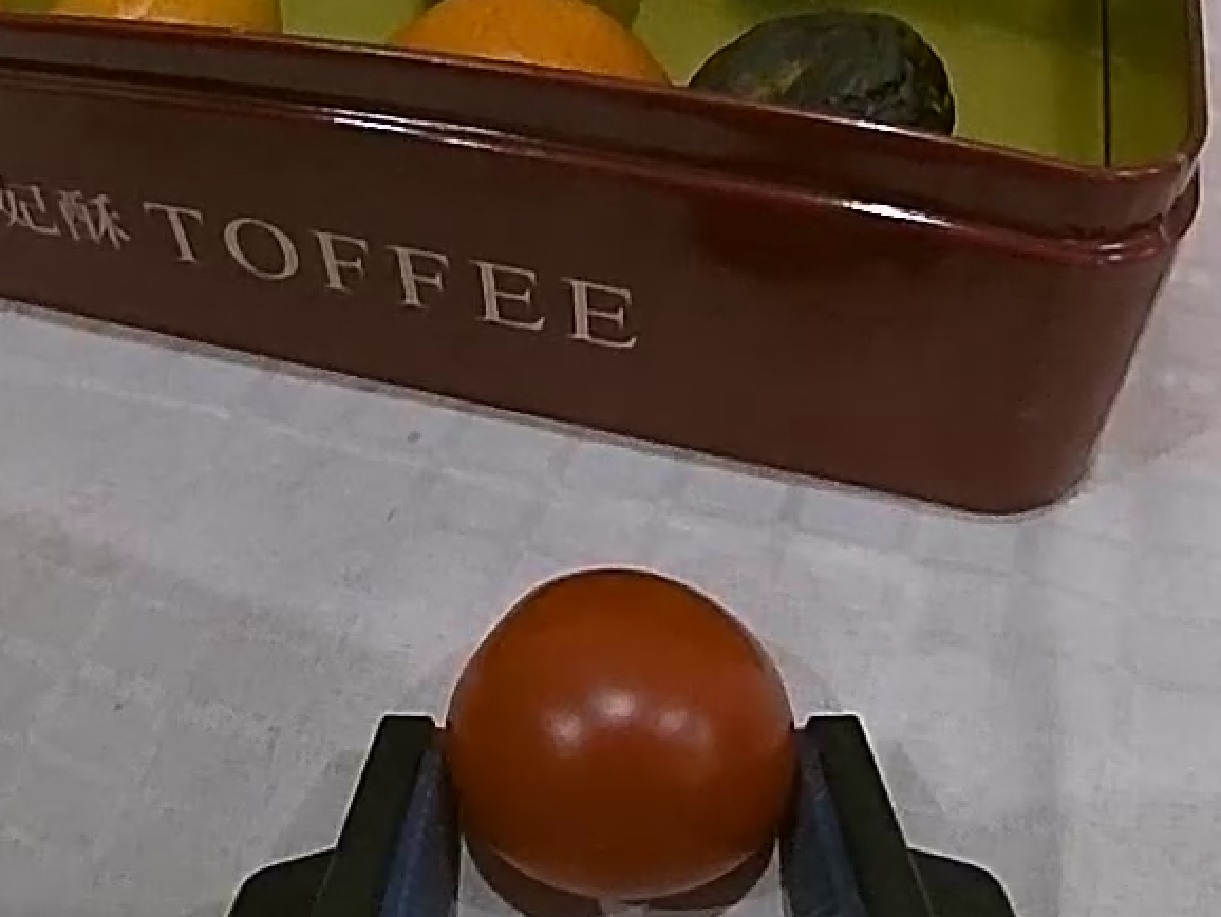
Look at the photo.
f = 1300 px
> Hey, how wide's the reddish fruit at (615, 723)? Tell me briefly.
The real width of the reddish fruit at (615, 723) is roughly 3.0 cm.
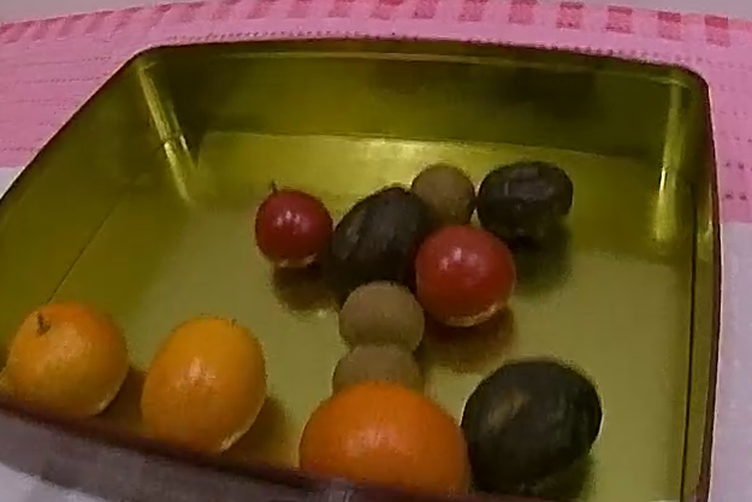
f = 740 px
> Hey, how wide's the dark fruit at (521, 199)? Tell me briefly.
The real width of the dark fruit at (521, 199) is roughly 3.2 cm.
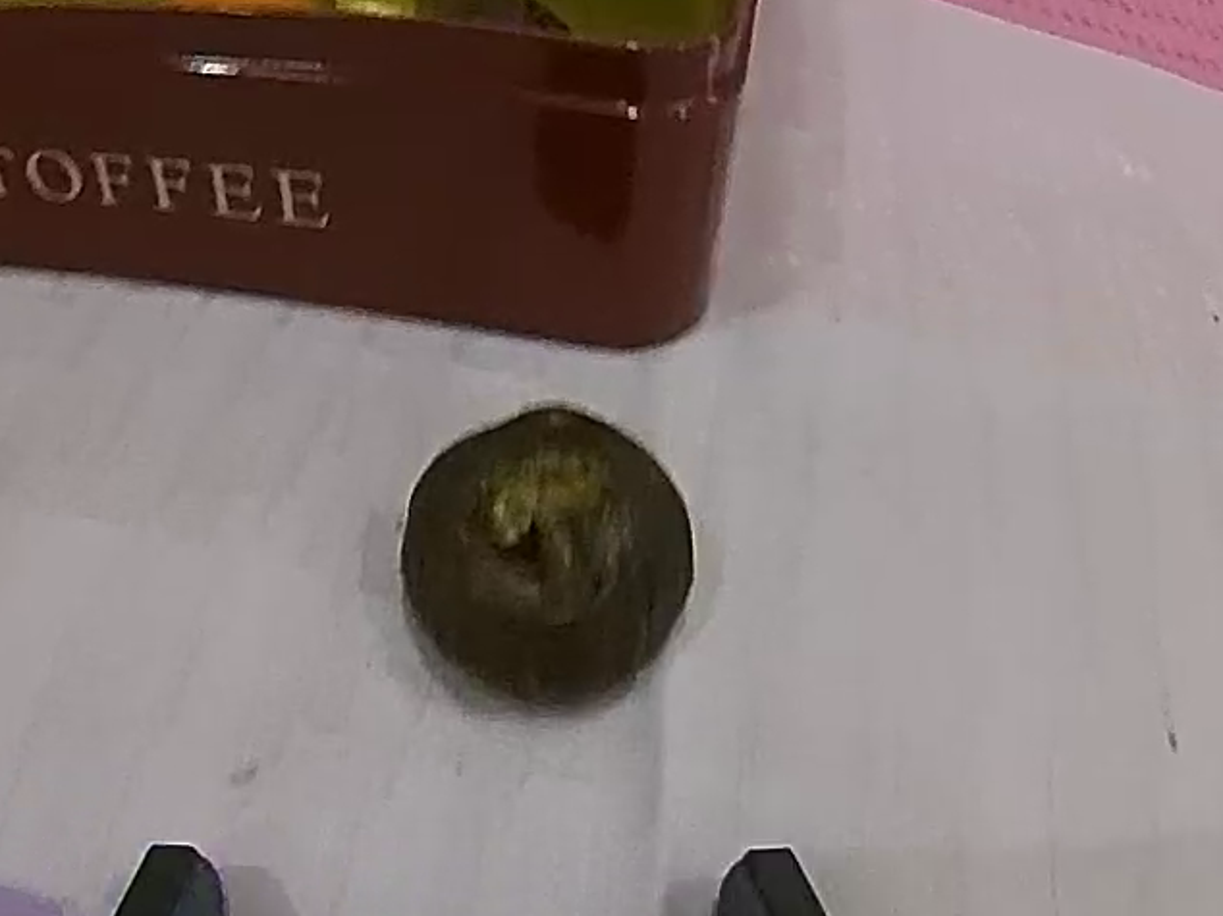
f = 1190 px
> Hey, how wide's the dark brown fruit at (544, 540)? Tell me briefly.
The real width of the dark brown fruit at (544, 540) is roughly 3.3 cm.
